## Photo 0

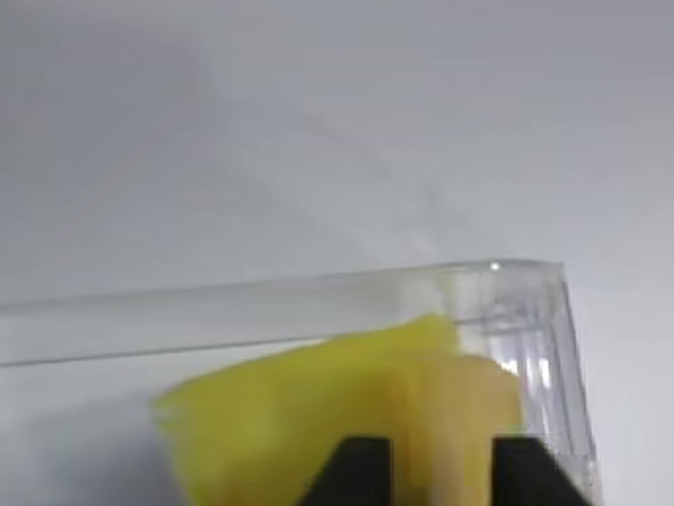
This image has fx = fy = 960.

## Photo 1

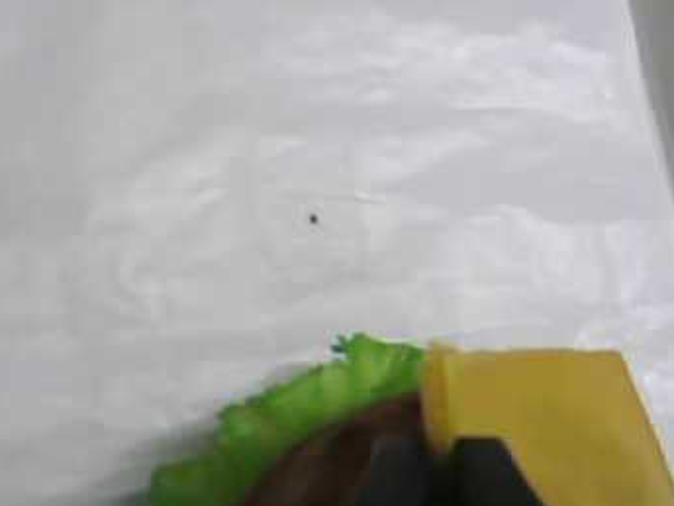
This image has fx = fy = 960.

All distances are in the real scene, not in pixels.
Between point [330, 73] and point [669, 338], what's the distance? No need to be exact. 11 cm
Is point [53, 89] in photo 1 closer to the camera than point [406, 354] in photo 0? no
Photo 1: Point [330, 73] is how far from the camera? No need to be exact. 22 cm
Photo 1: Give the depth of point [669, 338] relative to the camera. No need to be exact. 24 cm
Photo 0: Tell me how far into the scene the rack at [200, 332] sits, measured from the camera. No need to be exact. 22 cm
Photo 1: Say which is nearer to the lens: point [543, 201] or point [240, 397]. point [240, 397]
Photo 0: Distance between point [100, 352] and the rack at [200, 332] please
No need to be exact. 2 cm
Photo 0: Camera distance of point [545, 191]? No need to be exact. 21 cm
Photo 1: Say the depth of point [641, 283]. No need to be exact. 24 cm
